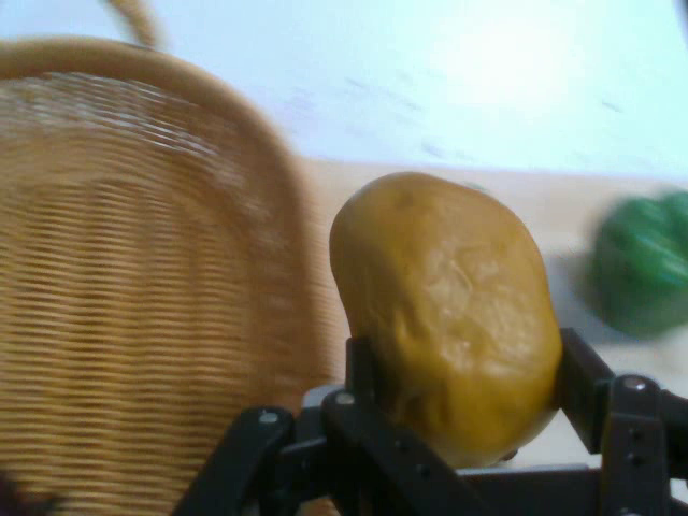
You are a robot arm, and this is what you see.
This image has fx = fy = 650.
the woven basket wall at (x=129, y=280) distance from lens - 0.34 m
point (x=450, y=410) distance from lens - 0.15 m
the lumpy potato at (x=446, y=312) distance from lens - 0.15 m
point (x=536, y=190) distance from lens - 0.44 m
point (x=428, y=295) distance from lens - 0.16 m
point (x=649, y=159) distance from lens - 0.47 m
